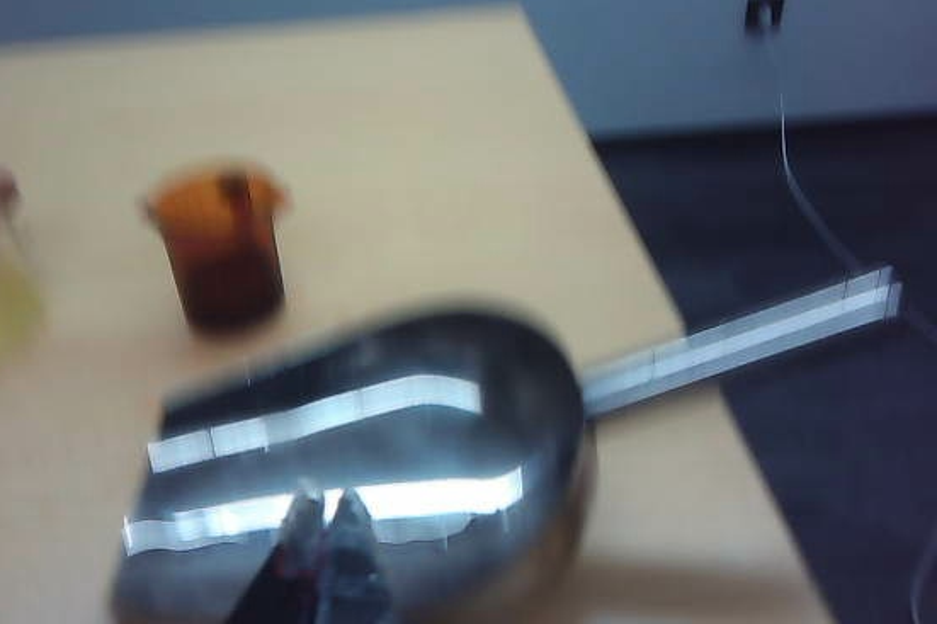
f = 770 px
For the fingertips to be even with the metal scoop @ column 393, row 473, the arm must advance 124 millimeters.
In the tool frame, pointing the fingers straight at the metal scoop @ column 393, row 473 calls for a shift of 3 millimeters right and 140 millimeters down.
